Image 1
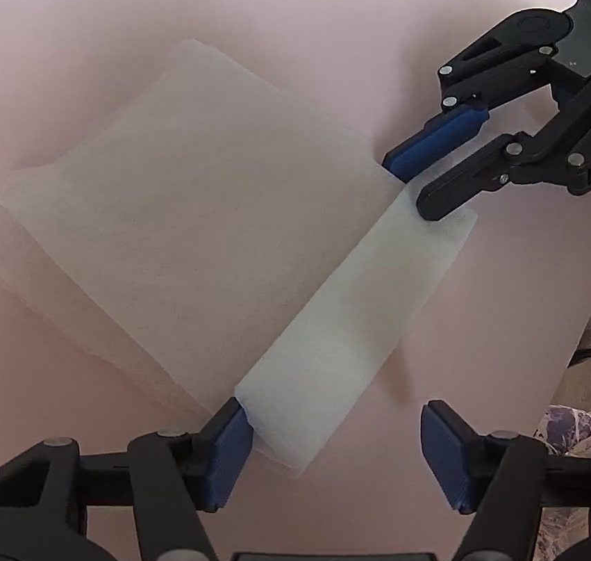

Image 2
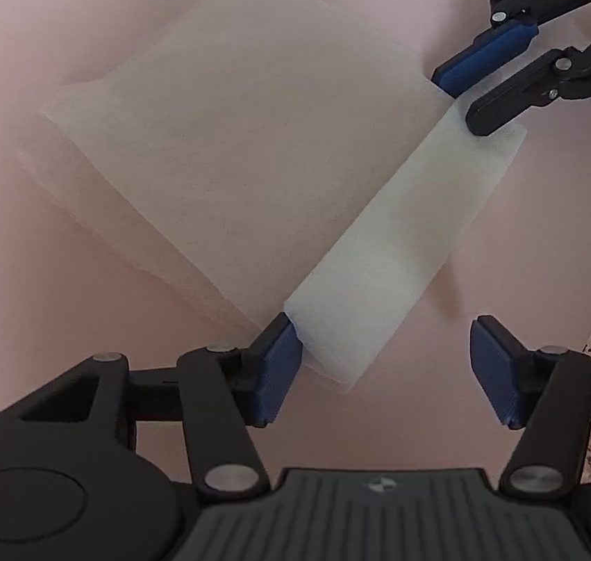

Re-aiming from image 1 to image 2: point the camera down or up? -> down
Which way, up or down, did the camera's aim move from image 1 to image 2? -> down
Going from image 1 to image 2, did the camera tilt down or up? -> down
